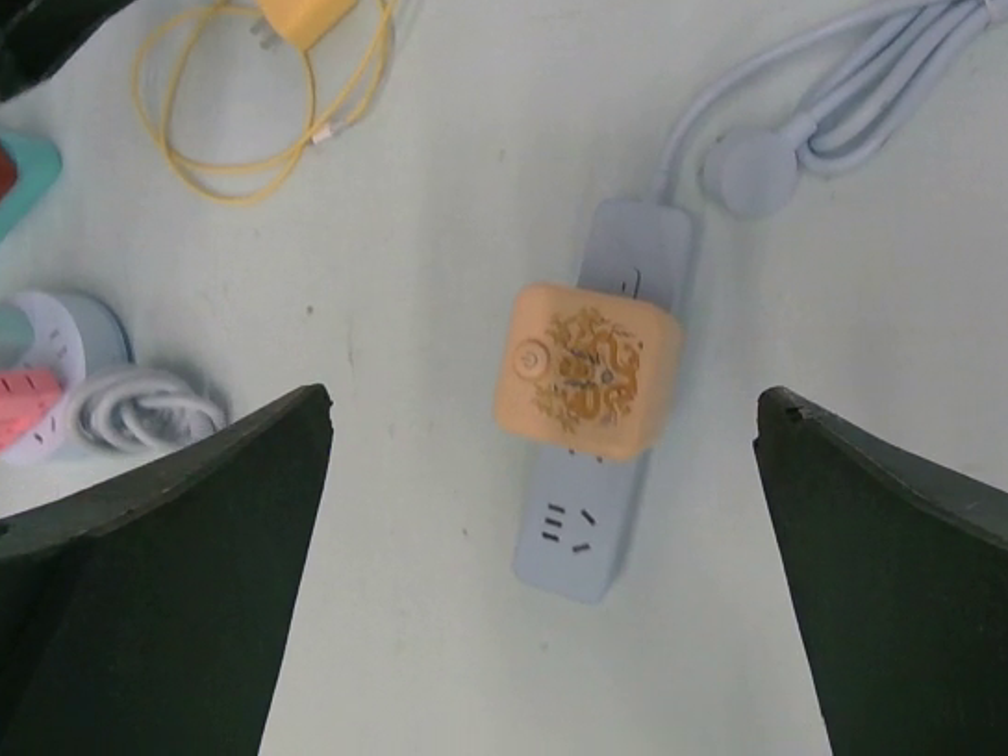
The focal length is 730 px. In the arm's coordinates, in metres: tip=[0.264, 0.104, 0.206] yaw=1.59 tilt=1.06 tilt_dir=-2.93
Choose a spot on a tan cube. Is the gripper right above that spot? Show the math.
Tan cube: at (590, 362)
Where the gripper would land: (646, 405)
Gap right in the picture ≈ -0.019 m
Gap up in the picture ≈ 0.015 m
Picture right, in the arm's axes = (cos(yaw), sin(yaw)) = (cos(1.59), sin(1.59)) = (-0.019, 1.000)
Picture up, in the arm's axes = (-sin(yaw), cos(yaw)) = (-1.000, -0.019)
Move = gap right × picture right + gap up × picture up = -0.019 × (-0.019, 1.000) + 0.015 × (-1.000, -0.019) = (-0.015, -0.019) m
Target = tip + move = (0.264, 0.104) + (-0.015, -0.019) = (0.249, 0.085) m
Length of the move = √((-0.015)² + (-0.019)²) = 0.024 m
Lined up (within 0.02 m)? 0.024 ≥ 0.02, so no
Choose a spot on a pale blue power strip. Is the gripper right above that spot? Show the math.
Pale blue power strip: at (34, 154)
Where the gripper would land: (646, 405)
Gap right in the picture ≈ -0.384 m
Gap up in the picture ≈ 0.156 m
Picture right, in the arm's axes = (cos(yaw), sin(yaw)) = (cos(1.59), sin(1.59)) = (-0.019, 1.000)
Picture up, in the arm's axes = (-sin(yaw), cos(yaw)) = (-1.000, -0.019)
Move = gap right × picture right + gap up × picture up = -0.384 × (-0.019, 1.000) + 0.156 × (-1.000, -0.019) = (-0.149, -0.387) m
Target = tip + move = (0.264, 0.104) + (-0.149, -0.387) = (0.115, -0.283) m
Length of the move = √((-0.149)² + (-0.387)²) = 0.415 m
Lined up (within 0.02 m)? 0.415 ≥ 0.02, so no
